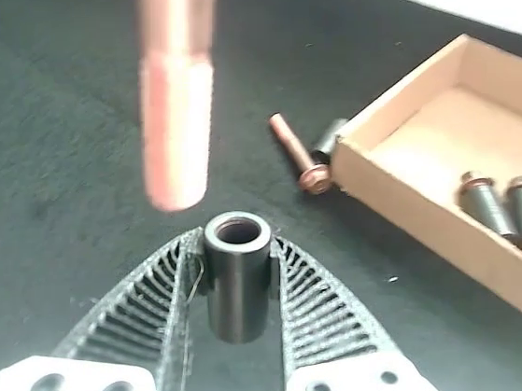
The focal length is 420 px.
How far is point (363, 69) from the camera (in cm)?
36.4
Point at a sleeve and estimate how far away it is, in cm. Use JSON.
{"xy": [235, 286], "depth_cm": 12.1}
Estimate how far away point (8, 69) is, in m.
0.371
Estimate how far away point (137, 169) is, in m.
0.301
